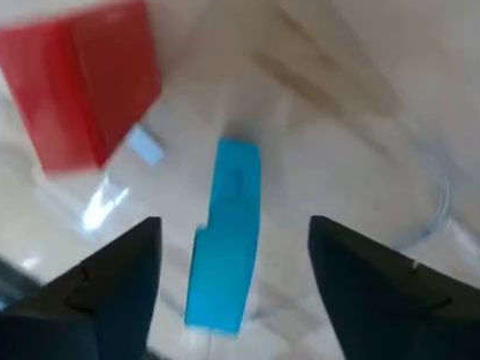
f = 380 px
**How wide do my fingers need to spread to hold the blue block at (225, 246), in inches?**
0.7 in

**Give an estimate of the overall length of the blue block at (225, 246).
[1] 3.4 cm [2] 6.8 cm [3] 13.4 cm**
2

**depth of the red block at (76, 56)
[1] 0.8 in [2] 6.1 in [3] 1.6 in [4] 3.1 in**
4

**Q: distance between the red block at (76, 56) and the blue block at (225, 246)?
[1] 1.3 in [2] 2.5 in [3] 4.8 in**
2

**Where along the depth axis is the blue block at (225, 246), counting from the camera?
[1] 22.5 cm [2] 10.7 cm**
2

